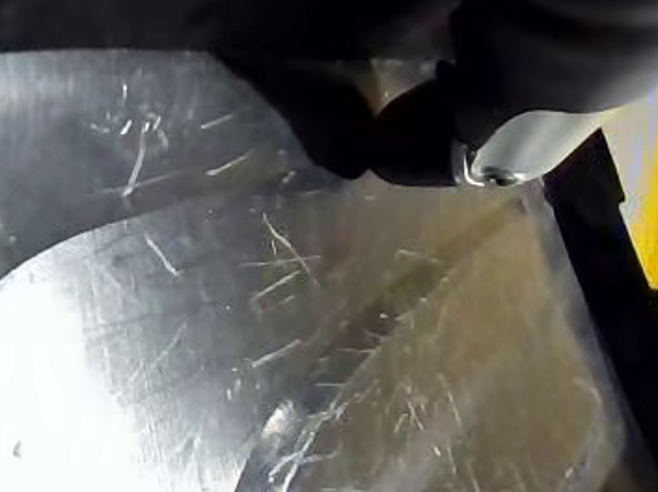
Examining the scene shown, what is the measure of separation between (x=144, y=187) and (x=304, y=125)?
1.29 inches

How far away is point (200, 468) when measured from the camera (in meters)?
0.081

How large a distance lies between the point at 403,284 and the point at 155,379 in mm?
53

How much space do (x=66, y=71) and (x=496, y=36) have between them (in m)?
0.055

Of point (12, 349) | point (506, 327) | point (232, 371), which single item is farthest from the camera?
point (506, 327)

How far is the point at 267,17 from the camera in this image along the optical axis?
0.333 feet

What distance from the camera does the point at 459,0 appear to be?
0.080m

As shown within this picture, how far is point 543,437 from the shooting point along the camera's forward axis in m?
0.142

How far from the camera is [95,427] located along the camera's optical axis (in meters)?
0.069

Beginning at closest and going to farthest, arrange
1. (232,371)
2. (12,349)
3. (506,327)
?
(12,349) → (232,371) → (506,327)

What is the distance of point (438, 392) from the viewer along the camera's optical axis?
0.117 m

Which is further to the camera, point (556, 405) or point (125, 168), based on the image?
point (556, 405)

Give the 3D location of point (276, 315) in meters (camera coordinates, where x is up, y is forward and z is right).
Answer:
(-0.012, 0.094, -0.009)

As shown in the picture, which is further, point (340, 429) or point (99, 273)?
point (340, 429)

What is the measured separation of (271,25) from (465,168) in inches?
1.67

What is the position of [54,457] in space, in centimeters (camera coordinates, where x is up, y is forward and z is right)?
(-2.5, 6.5, -3.3)

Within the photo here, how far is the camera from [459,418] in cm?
12.1

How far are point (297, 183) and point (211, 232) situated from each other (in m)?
0.019

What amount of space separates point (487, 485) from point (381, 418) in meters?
0.038

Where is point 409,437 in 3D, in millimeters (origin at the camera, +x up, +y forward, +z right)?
(-36, 112, 14)

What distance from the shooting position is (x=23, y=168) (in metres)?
0.068

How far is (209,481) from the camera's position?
81 mm
